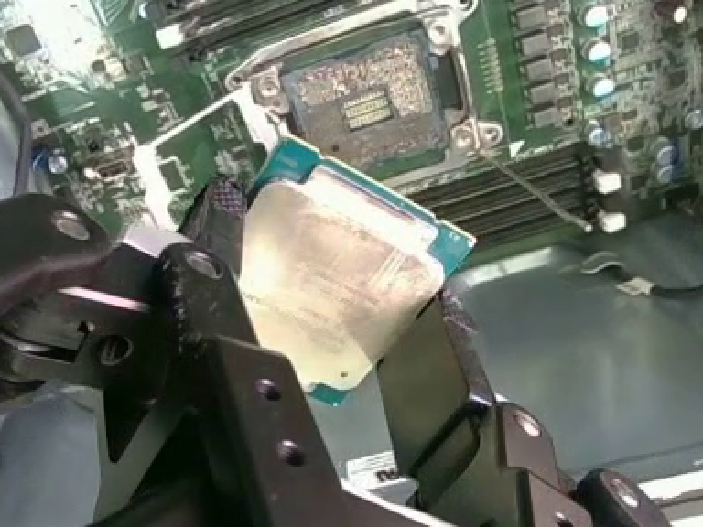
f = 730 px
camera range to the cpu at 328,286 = 15 centimeters
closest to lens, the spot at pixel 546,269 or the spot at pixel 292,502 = the spot at pixel 292,502
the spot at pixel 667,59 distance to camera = 31 centimeters
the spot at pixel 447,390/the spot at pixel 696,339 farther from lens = the spot at pixel 696,339
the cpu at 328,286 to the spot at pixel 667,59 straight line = 22 centimeters
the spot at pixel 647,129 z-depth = 32 centimeters
